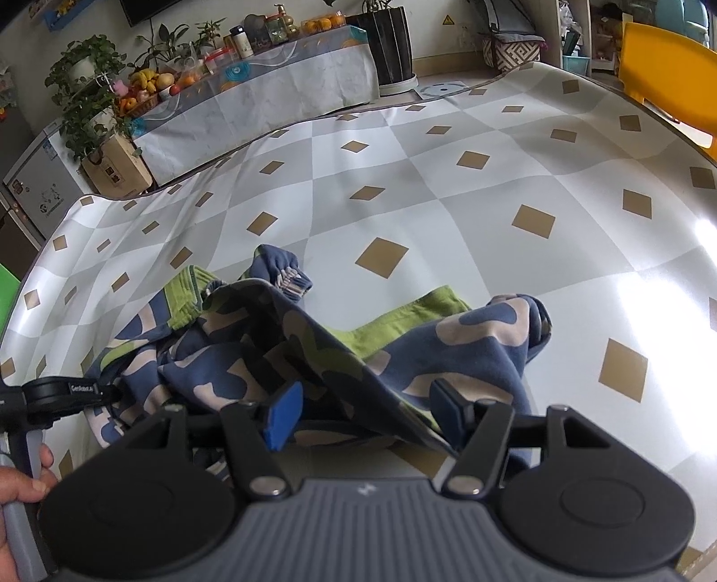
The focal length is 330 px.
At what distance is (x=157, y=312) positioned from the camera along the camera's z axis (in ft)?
0.97

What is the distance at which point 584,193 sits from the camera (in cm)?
34.9

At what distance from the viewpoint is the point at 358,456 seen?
0.759 ft

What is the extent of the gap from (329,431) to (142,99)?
1.84m

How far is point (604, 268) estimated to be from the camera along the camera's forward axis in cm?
27.3

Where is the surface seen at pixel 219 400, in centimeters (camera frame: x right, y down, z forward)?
(-10.6, 6.5, 21.8)

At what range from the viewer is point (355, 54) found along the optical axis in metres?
1.20

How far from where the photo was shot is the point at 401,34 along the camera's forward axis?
3.873 ft

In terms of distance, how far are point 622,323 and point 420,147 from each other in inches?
18.41

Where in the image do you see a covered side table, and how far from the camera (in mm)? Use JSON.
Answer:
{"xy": [251, 90], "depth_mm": 1238}

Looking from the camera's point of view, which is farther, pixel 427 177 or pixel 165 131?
pixel 165 131

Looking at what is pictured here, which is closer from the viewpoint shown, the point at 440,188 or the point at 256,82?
the point at 440,188

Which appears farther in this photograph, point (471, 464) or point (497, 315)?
point (497, 315)

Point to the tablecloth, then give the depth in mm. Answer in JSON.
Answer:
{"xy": [448, 201], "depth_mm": 390}

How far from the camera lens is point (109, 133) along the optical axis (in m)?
1.10

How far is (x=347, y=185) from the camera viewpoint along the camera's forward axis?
1.711ft

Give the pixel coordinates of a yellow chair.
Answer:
[667, 67]

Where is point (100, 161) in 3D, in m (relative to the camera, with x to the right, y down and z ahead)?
(-1.320, -0.738, 1.135)

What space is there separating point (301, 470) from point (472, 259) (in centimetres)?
24.6

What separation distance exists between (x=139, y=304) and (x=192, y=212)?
10.83 inches
